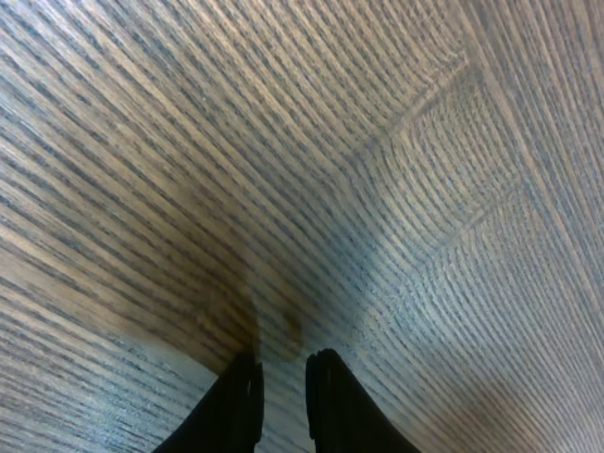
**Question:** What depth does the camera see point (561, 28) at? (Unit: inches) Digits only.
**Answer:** 3.7

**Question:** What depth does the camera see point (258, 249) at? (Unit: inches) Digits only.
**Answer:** 3.4

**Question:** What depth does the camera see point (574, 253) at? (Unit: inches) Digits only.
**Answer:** 5.1

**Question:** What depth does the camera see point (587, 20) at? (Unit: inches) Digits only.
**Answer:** 3.8

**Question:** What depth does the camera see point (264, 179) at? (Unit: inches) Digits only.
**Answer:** 3.2

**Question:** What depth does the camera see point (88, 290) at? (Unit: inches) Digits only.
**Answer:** 3.0

